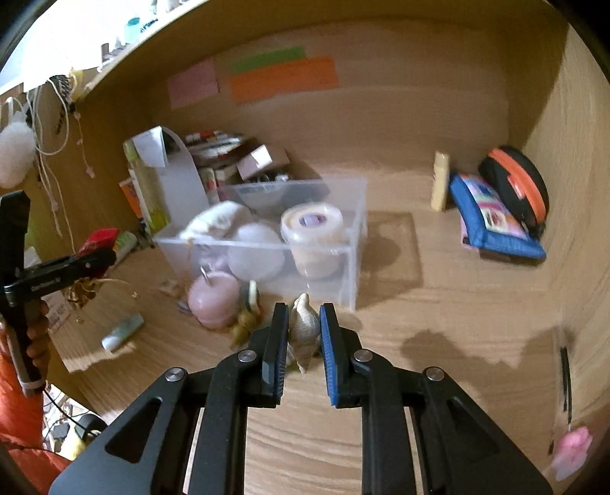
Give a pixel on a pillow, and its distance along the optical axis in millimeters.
I don't see the pillow anywhere in the frame.

Give a pixel on a blue pouch, and its distance along the optical axis in millimeters.
(x=492, y=221), 216 mm

Any pale spiral seashell in view?
yes

